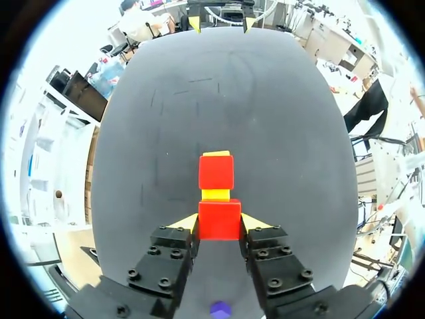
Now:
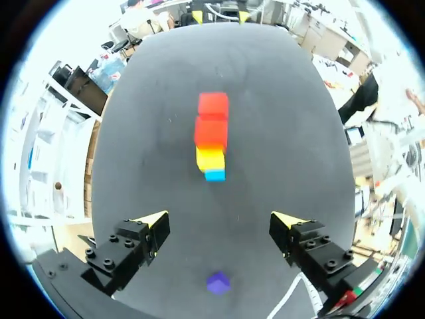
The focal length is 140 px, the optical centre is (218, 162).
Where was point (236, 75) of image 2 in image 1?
[240, 91]
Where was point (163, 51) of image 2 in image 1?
[162, 59]
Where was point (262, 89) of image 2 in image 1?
[269, 108]
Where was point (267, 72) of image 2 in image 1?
[275, 87]
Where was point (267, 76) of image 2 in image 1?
[274, 92]
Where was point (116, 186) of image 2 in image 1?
[115, 209]
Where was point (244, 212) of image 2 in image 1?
hidden
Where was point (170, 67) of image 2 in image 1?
[169, 78]
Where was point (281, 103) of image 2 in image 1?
[288, 125]
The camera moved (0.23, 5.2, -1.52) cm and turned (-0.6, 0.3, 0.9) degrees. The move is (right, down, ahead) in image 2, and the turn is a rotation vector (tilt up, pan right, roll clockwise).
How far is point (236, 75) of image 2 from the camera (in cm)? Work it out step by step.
Same point in image 1: (240, 91)
Lens distortion: too large to triangulate
Estimated depth ≈ 30.2 cm
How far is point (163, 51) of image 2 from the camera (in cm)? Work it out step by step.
Same point in image 1: (162, 59)
Lens distortion: too large to triangulate
Estimated depth ≈ 34.8 cm
